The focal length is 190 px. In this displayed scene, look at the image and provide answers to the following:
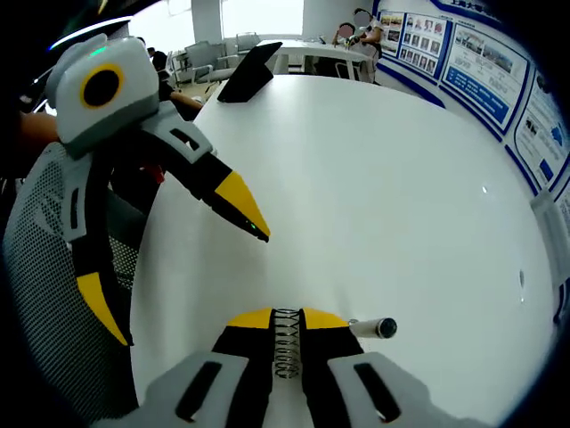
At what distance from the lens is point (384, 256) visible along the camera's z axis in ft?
0.502

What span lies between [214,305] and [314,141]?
0.743 feet

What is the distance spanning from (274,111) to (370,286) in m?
0.300

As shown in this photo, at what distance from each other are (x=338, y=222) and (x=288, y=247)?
0.176 ft

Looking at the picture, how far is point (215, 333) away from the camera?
0.116 metres

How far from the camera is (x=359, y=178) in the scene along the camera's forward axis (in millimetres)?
203

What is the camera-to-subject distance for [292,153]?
0.222 metres

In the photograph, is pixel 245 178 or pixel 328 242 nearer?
pixel 328 242

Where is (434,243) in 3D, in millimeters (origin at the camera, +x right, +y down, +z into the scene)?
(159, 26, 159)

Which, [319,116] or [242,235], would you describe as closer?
[242,235]

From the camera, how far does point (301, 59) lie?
279.8cm

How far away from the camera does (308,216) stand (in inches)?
6.83

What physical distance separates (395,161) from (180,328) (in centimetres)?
31.4

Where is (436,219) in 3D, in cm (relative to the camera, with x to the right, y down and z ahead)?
(18.0, -0.1, 17.6)

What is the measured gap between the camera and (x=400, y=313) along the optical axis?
0.408 feet

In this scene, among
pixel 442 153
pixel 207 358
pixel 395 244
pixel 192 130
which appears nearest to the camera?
pixel 207 358

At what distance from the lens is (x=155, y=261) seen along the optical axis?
143 millimetres

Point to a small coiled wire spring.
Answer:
(285, 342)
